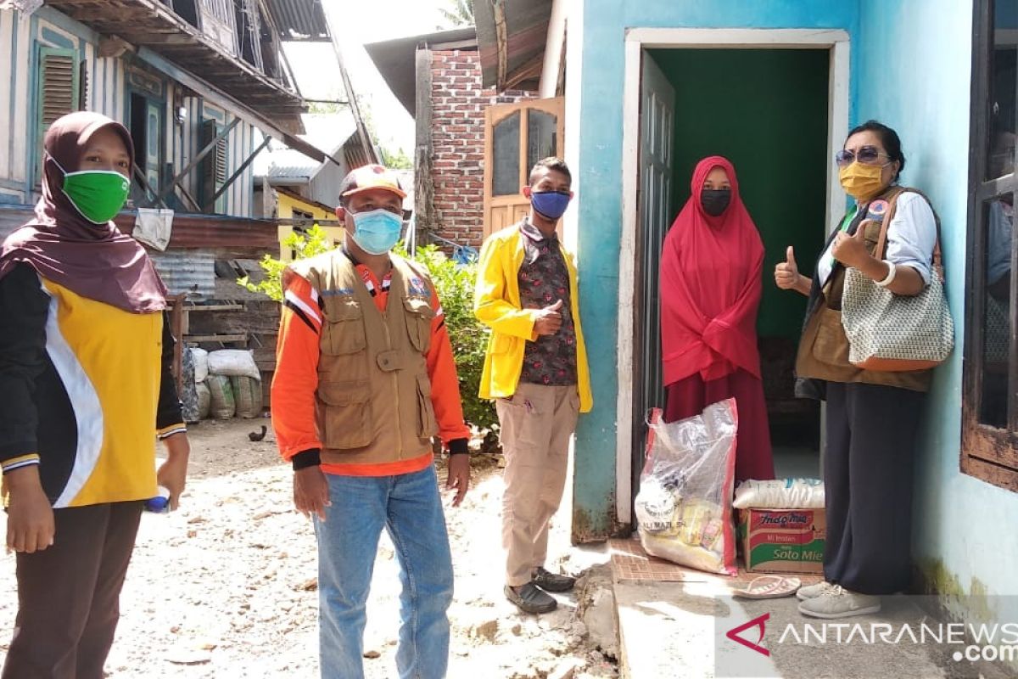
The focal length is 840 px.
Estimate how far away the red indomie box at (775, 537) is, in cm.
373.8
